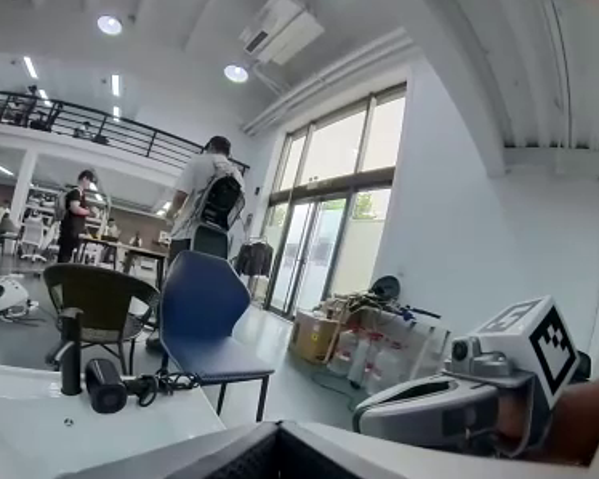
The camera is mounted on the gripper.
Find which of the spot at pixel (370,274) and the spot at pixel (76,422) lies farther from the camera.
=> The spot at pixel (370,274).
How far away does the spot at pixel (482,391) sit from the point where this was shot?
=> Roughly 0.4 feet.
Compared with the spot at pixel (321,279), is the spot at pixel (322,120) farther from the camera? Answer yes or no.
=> Yes.
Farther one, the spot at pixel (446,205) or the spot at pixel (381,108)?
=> The spot at pixel (381,108).
